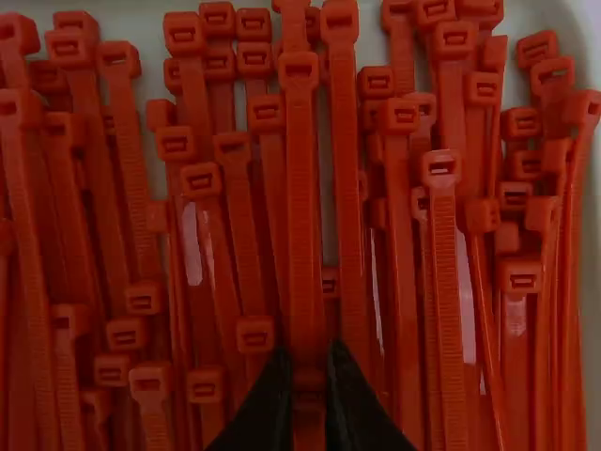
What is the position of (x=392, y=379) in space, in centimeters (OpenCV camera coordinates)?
(2.2, 3.9, 9.6)

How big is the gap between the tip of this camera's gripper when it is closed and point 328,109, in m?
0.066

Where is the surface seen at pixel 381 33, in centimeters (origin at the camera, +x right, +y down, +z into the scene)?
(2.0, -5.4, 10.0)

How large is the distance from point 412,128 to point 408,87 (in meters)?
0.016

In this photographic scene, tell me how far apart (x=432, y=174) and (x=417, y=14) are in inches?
1.67

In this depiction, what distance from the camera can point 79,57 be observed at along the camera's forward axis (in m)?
0.089

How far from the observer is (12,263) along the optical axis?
9.0cm

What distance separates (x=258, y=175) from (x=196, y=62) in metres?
0.033

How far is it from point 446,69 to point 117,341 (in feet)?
0.358

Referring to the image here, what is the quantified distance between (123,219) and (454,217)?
0.085 metres

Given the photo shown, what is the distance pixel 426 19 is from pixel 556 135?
45 mm

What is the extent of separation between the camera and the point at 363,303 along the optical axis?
0.307 feet

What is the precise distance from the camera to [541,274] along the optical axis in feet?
0.292

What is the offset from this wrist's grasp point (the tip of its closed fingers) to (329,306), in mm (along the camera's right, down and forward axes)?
(5, -14, 0)

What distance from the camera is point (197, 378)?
9.1 centimetres

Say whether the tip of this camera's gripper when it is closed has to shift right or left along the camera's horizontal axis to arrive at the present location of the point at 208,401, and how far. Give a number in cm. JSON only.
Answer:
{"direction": "left", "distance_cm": 2.6}

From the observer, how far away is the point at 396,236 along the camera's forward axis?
0.093m

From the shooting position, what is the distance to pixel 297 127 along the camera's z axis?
9.0cm

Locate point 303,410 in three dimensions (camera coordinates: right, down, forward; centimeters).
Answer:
(-0.1, 4.4, 9.0)

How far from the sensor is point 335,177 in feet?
0.307

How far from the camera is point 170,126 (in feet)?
0.293
